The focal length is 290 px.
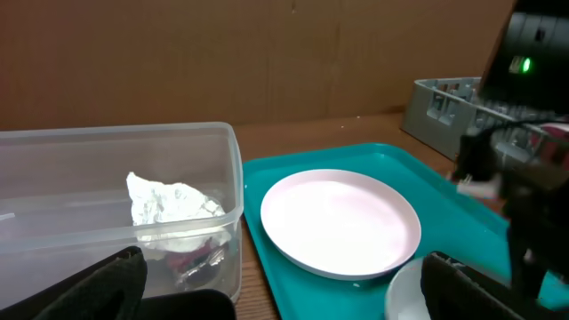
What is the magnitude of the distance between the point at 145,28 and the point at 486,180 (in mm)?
535

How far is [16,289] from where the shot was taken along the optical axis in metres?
0.198

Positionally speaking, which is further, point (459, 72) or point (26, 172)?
point (459, 72)

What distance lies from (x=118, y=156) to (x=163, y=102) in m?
0.239

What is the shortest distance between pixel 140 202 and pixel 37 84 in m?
0.382

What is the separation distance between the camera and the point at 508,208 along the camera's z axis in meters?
0.188

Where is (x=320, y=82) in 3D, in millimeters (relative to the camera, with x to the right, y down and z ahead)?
(75, -170, 622)

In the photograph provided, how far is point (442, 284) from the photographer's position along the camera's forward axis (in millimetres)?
84

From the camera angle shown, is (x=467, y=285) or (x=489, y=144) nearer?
(x=467, y=285)

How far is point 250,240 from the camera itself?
0.330m

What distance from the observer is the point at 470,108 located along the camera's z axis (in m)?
0.486

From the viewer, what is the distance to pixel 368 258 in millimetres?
309

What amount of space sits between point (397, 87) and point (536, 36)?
1.825 ft

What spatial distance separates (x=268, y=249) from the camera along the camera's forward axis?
12.53 inches

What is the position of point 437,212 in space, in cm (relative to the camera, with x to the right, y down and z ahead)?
(20.4, 6.9, 38.4)

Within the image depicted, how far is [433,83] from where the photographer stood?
0.606m

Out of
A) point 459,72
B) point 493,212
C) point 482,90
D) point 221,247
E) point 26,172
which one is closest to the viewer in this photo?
point 482,90

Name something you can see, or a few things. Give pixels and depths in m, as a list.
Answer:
- plate [342, 221]: 0.358 m
- red-and-silver wrapper [192, 258]: 0.223 m
